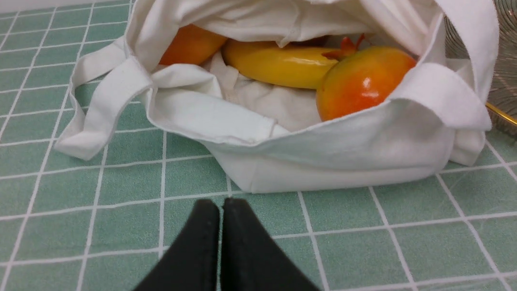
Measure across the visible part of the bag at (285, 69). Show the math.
Real span ~ 34.7 cm
Opposite edges: (74, 69), (493, 69)
Span in the image = 493 - 74 = 419 px
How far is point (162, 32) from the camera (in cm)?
31.8
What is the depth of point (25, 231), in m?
0.313
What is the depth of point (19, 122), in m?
0.403
